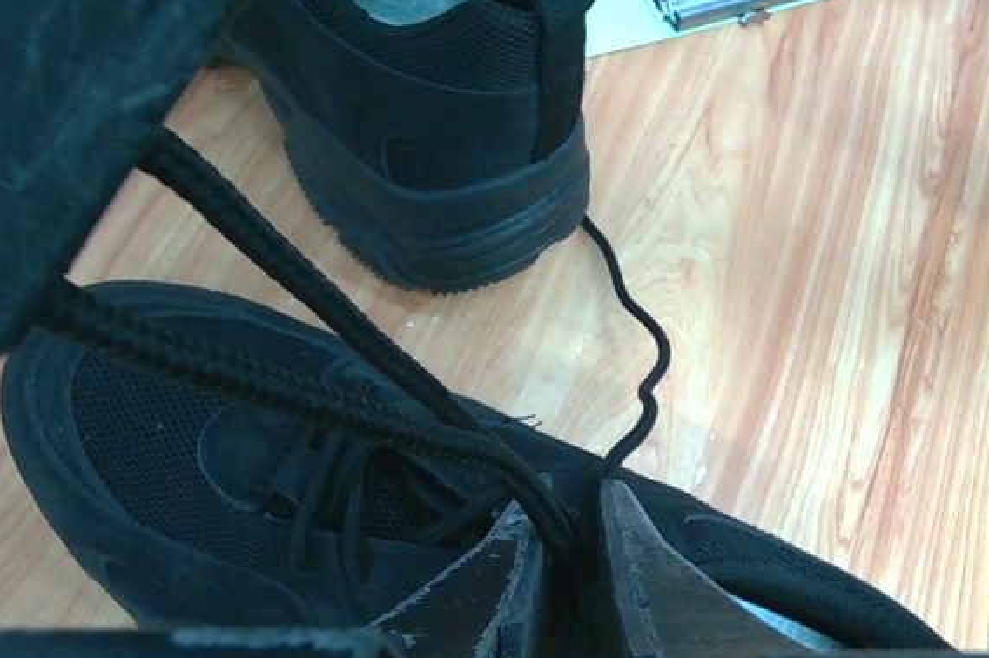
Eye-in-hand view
* **tool tip to the black shoe at (423, 87) along axis:** 109 mm
* **sideways move to the black shoe at (423, 87):** Left 41 mm
